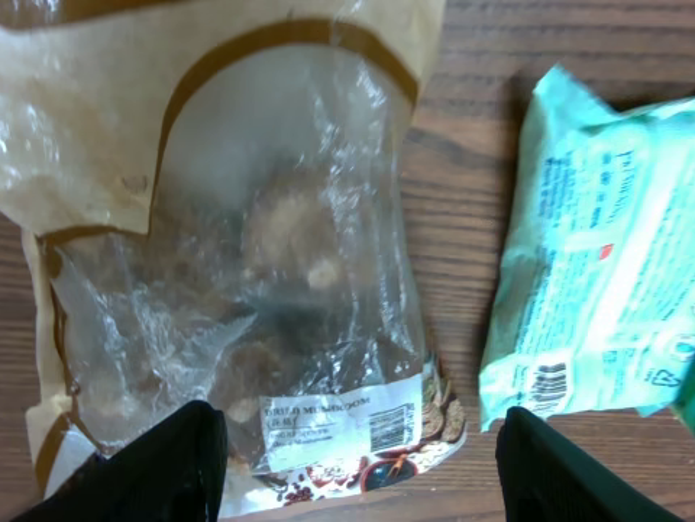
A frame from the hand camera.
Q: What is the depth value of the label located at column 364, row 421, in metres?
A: That's 0.141 metres.
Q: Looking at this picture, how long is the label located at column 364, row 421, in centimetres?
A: It measures roughly 4.8 centimetres.
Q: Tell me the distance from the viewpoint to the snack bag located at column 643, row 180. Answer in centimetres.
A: 12.4 centimetres, roughly.
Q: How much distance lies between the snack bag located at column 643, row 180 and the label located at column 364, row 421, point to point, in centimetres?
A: 10.3 centimetres
